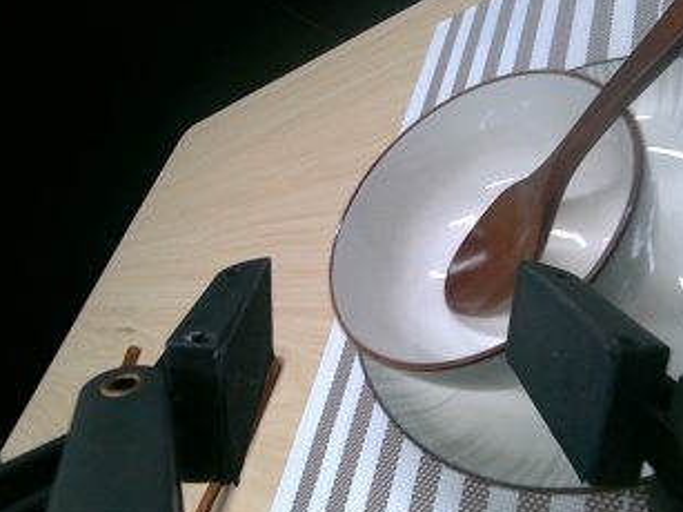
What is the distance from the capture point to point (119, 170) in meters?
1.247

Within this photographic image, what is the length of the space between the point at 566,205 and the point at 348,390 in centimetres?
14.2

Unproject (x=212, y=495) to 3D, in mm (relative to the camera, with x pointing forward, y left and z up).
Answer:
(272, 73, -135)

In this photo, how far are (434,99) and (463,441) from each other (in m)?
0.247

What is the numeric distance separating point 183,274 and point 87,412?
433mm

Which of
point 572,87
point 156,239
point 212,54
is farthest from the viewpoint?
point 212,54

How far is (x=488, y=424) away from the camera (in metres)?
0.183

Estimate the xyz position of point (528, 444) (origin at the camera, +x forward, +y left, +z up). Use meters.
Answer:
(0.167, -0.065, -0.065)

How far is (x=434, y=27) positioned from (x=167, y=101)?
1.104 m

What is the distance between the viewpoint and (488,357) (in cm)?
12.6

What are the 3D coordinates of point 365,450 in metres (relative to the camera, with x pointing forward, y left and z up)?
(0.230, -0.012, -0.093)

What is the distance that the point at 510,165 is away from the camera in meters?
0.195

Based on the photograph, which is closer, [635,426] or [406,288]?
[635,426]

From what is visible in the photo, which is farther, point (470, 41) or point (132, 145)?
point (132, 145)

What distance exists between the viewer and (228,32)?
4.662 ft

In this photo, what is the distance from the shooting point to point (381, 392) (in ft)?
0.659

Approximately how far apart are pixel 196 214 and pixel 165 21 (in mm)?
1015

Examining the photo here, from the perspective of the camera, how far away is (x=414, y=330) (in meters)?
0.191

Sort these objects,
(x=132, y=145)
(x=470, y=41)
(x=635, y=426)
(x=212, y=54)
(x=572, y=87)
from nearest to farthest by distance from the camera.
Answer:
1. (x=635, y=426)
2. (x=572, y=87)
3. (x=470, y=41)
4. (x=132, y=145)
5. (x=212, y=54)

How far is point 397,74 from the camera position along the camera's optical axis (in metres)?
0.399

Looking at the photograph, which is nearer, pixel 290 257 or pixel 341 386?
pixel 341 386

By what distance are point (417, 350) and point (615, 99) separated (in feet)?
0.338

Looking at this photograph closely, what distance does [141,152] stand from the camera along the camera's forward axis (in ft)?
4.208
